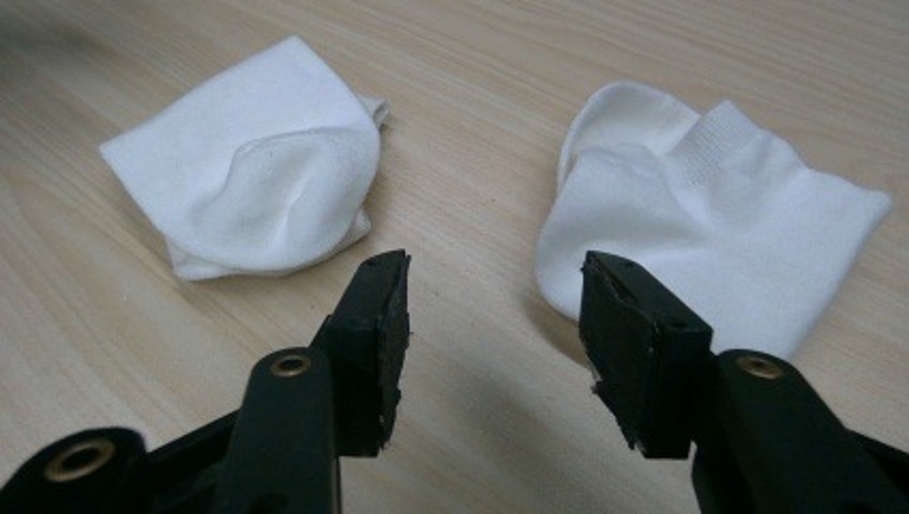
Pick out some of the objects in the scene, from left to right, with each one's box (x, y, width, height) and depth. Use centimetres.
- white sock: [101, 39, 287, 242], 14.1 cm
- white sock: [536, 84, 354, 274], 14.2 cm

